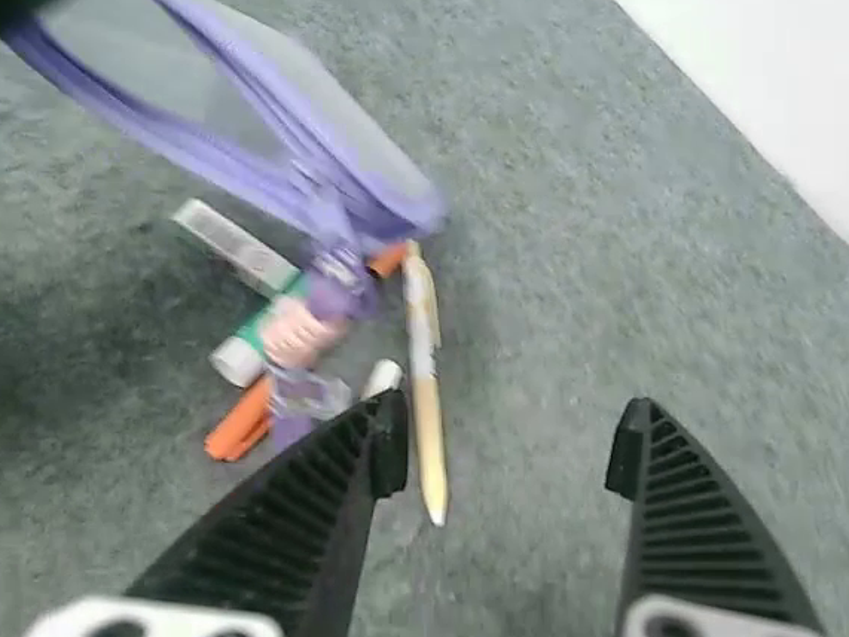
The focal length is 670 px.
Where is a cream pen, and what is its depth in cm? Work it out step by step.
Position in the image: (423, 387)
Opposite edges: (418, 245), (434, 525)
Size in pixels = sqrt((434 - 418)^2 + (525 - 245)^2) = 280 px
Real size: about 14.2 cm
Depth = focal length * real size / size in pixels = 670 * 14.2 / 280 = 34.0 cm
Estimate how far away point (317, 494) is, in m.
0.099
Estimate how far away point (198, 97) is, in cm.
35.5
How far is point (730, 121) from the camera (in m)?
0.503
